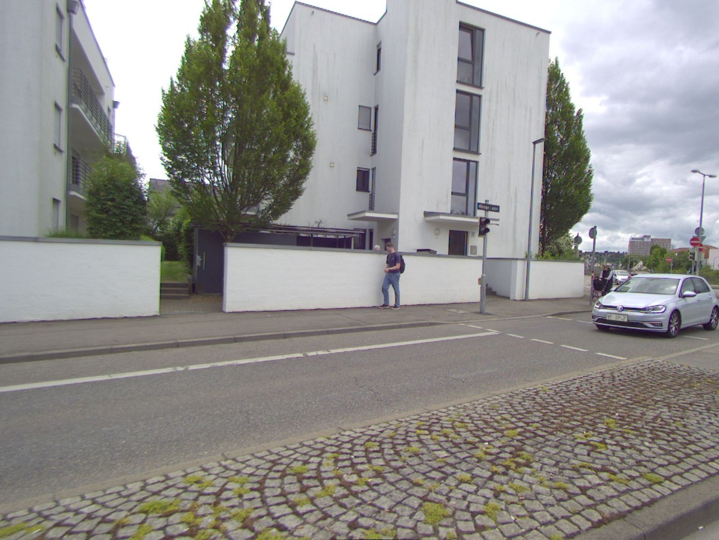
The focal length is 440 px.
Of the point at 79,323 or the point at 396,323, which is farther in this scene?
the point at 396,323

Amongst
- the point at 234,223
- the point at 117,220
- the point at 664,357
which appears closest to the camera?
the point at 664,357

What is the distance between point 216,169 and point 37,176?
4.92 metres

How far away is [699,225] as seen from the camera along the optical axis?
3061 cm

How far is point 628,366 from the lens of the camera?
19.3 feet

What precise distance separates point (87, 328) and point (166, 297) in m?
4.29

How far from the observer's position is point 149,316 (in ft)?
31.5

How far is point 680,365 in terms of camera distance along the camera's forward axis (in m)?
6.03

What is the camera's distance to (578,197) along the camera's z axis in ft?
71.3

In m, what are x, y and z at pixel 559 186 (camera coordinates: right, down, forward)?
(9.81, -3.90, 21.34)

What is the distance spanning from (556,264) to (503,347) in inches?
495

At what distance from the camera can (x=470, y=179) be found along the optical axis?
22.4m

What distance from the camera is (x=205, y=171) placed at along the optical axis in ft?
47.3

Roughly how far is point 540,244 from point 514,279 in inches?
287

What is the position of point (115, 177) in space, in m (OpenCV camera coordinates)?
(-6.38, -2.34, 11.92)

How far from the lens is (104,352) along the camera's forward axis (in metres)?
6.98

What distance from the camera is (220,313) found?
10241mm

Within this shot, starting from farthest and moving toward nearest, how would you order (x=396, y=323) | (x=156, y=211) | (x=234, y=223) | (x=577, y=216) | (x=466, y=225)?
(x=156, y=211) → (x=577, y=216) → (x=466, y=225) → (x=234, y=223) → (x=396, y=323)

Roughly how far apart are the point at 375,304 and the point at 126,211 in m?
7.15

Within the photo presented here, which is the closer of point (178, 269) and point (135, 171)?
point (135, 171)

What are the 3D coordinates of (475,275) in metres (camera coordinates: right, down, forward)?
(4.27, 0.20, 16.10)

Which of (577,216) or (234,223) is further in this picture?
(577,216)

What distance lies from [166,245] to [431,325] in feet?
121
